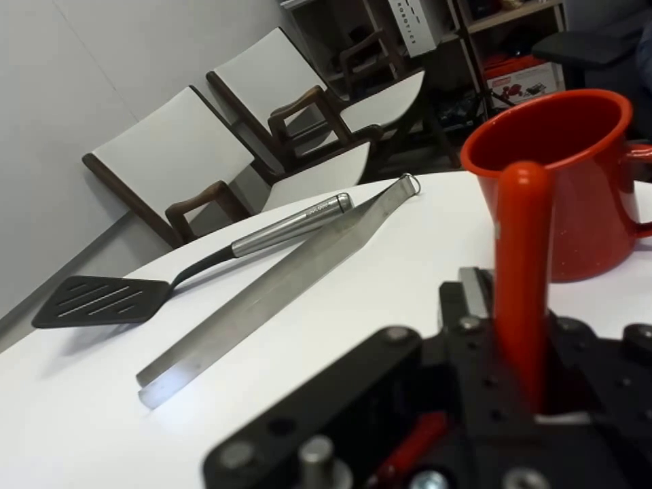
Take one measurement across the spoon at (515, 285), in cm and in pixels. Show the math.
True size ≈ 1.2 cm
Edges: (495, 285), (547, 287)
Apparent size = sqrt((547 - 495)^2 + (287 - 285)^2) = 52 px
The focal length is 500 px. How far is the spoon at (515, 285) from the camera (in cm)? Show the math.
Depth = focal length * true size / apparent size = 500 * 1.2 / 52 = 11.5 cm
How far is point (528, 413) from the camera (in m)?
0.089
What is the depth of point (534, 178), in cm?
10.6
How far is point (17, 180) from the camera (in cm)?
127.2
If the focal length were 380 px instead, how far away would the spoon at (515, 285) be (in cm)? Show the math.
Depth = focal length * true size / apparent size = 380 * 1.2 / 52 = 8.8 cm
